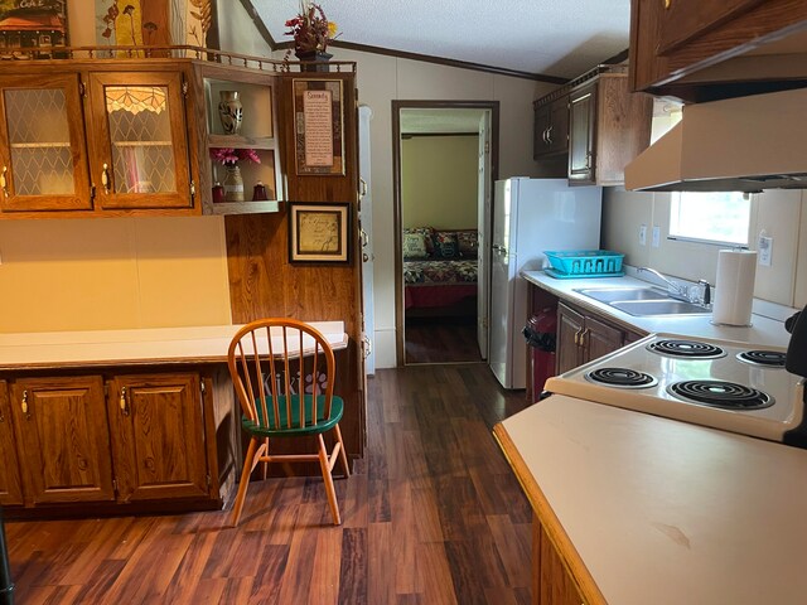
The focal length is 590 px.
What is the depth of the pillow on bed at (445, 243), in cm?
699.6
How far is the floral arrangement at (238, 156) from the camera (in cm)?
271.5
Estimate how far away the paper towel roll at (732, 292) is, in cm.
233.2
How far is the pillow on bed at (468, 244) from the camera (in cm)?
708.6
